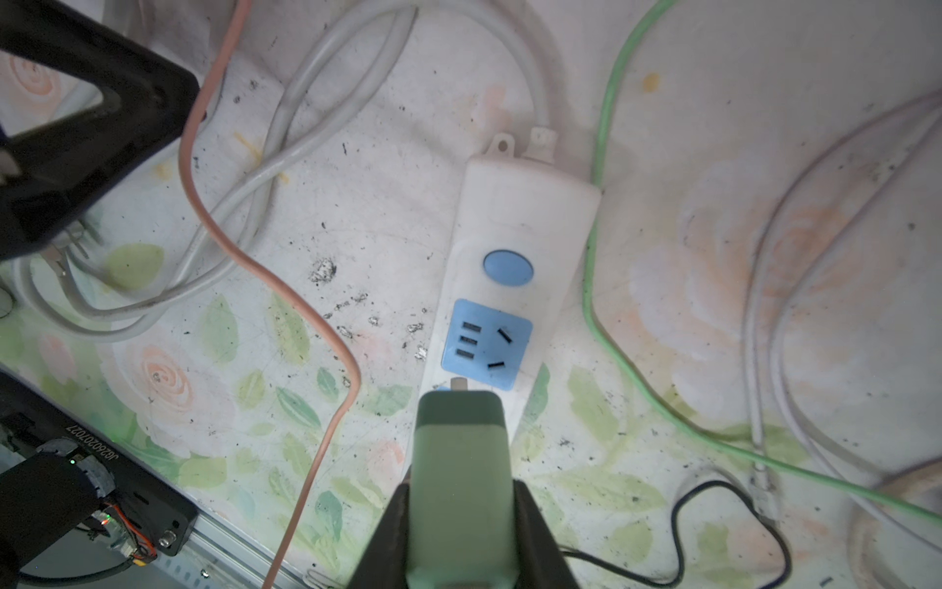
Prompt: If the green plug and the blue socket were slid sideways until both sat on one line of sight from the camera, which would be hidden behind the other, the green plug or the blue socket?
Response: the blue socket

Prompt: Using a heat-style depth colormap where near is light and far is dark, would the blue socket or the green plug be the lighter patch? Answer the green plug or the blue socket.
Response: the green plug

